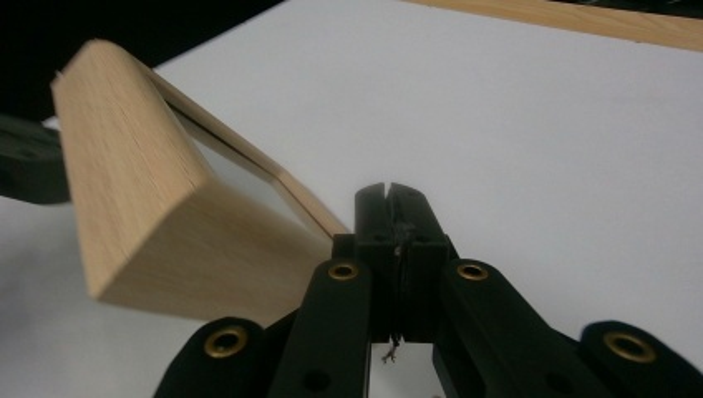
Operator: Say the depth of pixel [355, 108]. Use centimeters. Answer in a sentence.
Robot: The camera is separated from pixel [355, 108] by 28.7 centimeters.
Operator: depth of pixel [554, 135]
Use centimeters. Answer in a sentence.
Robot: From the viewpoint of this photo, pixel [554, 135] is 22.6 centimeters away.
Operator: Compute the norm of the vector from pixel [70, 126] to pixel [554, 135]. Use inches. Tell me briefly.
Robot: Straight-line distance, pixel [70, 126] to pixel [554, 135]: 9.5 inches.
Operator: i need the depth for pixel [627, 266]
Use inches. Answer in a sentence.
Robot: The range from the camera to pixel [627, 266] is 6.4 inches.
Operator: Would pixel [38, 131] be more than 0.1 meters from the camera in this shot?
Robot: Yes
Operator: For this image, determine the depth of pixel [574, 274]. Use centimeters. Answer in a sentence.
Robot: In this image, the depth of pixel [574, 274] is roughly 16.4 centimeters.
